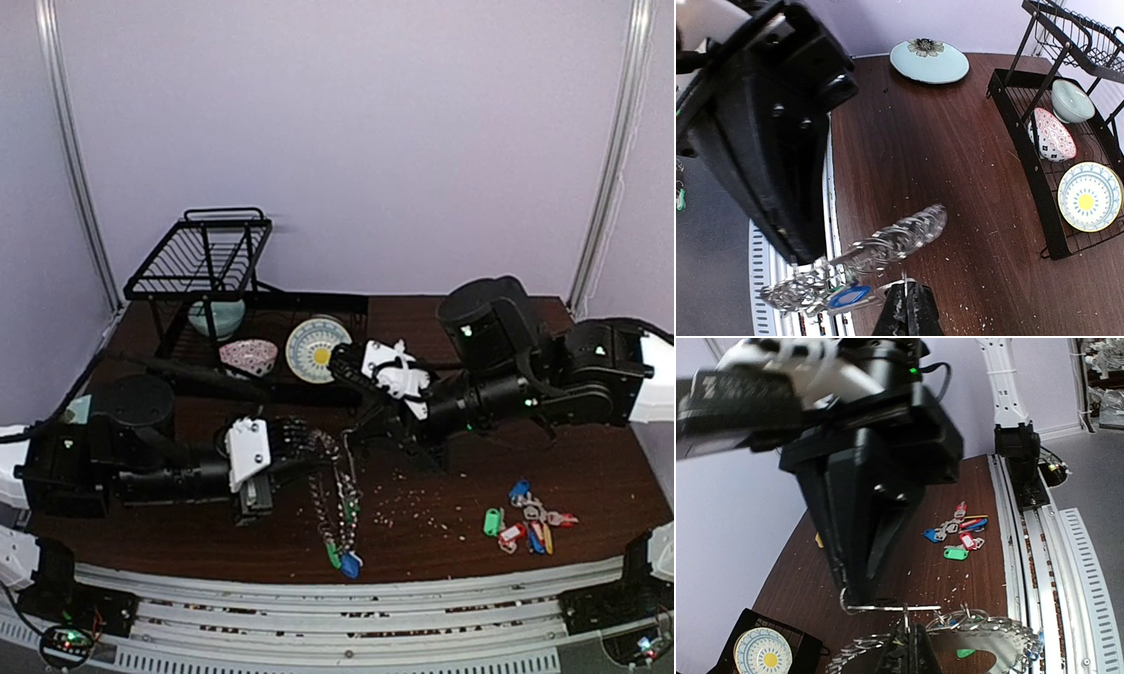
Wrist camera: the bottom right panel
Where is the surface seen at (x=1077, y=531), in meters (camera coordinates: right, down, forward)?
(0.301, 0.033, 0.340)

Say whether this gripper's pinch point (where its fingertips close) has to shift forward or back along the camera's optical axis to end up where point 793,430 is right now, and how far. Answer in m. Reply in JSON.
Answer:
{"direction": "back", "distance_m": 0.021}

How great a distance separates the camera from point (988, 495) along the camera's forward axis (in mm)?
514

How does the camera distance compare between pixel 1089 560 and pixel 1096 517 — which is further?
pixel 1096 517

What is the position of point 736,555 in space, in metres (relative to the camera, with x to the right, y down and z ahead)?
(-0.525, 0.131, 0.586)

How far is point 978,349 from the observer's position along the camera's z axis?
472mm

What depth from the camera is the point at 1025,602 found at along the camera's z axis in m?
0.309

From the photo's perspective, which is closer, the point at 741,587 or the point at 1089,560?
the point at 1089,560

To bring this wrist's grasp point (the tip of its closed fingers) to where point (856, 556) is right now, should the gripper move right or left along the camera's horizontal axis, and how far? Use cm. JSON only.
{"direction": "left", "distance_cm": 2.5}

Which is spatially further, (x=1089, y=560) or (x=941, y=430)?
(x=1089, y=560)

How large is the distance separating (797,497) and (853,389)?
88.0 centimetres

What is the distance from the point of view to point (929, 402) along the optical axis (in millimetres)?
90

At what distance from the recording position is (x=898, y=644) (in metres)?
0.075

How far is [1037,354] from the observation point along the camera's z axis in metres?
0.450

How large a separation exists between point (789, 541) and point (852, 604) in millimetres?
764

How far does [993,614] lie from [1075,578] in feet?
0.463

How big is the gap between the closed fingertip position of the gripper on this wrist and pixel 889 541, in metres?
0.054

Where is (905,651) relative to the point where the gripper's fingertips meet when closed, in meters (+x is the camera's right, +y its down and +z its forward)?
(-0.002, -0.004, -0.021)

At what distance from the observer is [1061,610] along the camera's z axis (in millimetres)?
268

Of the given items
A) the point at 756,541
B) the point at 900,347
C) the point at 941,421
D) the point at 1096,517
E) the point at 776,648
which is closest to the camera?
the point at 941,421

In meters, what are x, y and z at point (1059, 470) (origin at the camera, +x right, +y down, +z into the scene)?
(0.352, -0.097, 0.458)

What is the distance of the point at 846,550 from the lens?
10.9 cm

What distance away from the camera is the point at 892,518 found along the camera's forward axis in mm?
138

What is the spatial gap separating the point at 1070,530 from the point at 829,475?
410 mm

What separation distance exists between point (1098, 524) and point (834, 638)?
1.766ft

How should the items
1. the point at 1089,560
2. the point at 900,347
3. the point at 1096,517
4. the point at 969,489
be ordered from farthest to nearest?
the point at 969,489, the point at 1096,517, the point at 1089,560, the point at 900,347

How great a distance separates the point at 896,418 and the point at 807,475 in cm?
5.4
